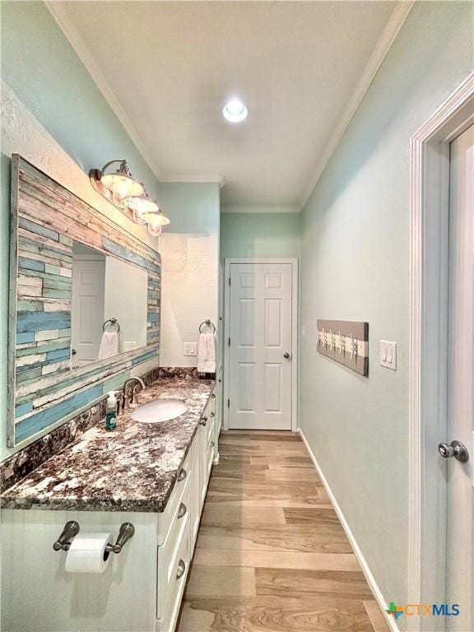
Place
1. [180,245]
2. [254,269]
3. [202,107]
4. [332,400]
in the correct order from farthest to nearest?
[254,269] > [180,245] > [332,400] > [202,107]

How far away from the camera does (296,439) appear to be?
2865 mm

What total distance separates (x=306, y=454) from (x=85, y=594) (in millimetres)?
2161

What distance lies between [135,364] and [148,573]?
3.89ft

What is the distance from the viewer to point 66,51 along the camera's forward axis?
3.64ft

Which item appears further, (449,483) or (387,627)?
(387,627)

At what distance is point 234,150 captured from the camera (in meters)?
1.95

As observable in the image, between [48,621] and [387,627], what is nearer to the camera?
[48,621]

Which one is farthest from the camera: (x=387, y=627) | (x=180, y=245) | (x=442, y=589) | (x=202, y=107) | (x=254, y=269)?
(x=254, y=269)

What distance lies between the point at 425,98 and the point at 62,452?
191cm

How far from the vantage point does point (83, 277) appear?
4.03ft

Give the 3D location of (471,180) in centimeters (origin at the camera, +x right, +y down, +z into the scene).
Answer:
(76, -44, 84)

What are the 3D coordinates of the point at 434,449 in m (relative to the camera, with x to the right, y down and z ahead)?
(0.70, 0.47, 0.92)

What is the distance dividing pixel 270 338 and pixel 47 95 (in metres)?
2.60

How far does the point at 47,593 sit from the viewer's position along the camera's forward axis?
31.1 inches

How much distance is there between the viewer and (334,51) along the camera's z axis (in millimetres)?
1203

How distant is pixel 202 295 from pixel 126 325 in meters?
0.78

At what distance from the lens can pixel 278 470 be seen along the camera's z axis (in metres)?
2.28

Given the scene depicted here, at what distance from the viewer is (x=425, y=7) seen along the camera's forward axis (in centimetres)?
92

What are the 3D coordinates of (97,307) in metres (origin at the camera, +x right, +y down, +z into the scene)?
(-0.72, -0.04, 1.35)

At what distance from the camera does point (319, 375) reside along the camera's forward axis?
2275 millimetres

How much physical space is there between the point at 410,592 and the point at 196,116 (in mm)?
2528

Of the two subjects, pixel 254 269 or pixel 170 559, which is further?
pixel 254 269
